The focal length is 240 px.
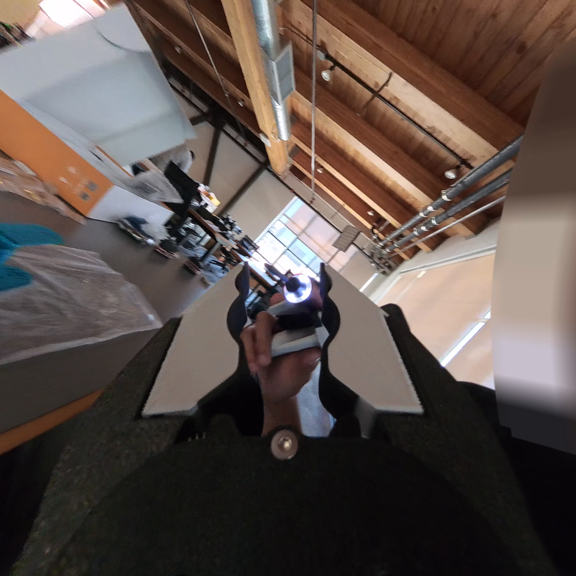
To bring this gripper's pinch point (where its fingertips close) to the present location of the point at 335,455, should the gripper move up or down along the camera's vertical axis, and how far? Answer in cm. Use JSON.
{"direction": "down", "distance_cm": 4.9}

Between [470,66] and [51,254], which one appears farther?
[470,66]

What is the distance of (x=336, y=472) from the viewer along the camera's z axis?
0.155 feet

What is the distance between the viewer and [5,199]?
331mm

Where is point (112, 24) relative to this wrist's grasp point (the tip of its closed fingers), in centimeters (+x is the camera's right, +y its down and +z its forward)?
(-30.7, -44.6, 27.0)

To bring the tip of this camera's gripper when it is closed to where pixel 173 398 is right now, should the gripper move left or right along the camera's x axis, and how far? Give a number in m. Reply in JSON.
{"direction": "left", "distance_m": 0.031}

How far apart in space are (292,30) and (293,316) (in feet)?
14.910

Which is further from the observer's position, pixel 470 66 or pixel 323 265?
pixel 470 66

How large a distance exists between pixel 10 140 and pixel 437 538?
0.729 metres

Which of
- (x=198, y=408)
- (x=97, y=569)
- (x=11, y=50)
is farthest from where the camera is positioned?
(x=11, y=50)

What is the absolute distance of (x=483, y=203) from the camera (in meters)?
3.112

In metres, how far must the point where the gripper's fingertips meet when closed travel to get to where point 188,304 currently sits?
0.410

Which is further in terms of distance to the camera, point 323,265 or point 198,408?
point 323,265

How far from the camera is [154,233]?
69.1 centimetres

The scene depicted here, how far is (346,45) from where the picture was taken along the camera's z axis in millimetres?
2540

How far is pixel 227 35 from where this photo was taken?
12.330 ft

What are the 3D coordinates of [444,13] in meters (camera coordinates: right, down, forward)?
(1.312, -2.300, 2.026)

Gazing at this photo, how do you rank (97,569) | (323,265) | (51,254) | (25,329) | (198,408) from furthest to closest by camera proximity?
(51,254)
(25,329)
(323,265)
(198,408)
(97,569)

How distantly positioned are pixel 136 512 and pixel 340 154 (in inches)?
219.45

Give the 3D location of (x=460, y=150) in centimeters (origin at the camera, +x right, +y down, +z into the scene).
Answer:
(206.6, -164.6, 289.7)

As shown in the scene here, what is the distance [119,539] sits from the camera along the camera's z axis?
0.040 meters

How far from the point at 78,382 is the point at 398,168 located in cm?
417.7

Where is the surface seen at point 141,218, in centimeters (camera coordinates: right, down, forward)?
(-37.0, -17.6, 60.9)

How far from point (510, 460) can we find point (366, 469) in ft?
0.993

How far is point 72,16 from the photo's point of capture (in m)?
4.855

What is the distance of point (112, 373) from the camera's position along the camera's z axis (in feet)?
0.771

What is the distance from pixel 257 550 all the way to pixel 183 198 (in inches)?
100.68
